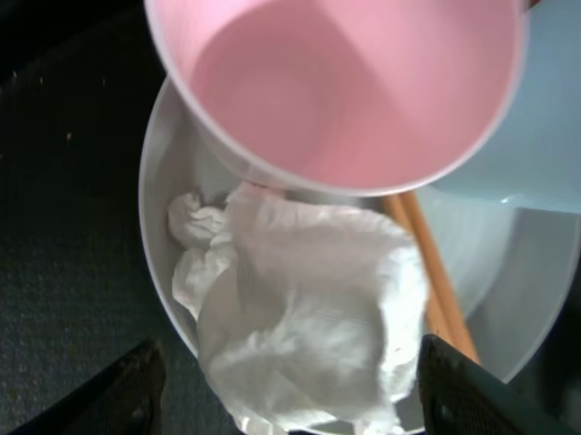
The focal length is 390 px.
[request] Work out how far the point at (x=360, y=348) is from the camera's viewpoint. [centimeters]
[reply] 10.9
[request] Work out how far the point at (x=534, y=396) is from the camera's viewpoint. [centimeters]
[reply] 19.5
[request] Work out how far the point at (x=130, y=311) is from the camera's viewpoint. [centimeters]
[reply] 14.7
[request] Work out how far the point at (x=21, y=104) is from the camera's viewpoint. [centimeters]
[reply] 13.8
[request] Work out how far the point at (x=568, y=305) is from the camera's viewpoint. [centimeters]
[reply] 20.2
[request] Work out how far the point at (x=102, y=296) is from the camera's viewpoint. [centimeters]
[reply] 14.4
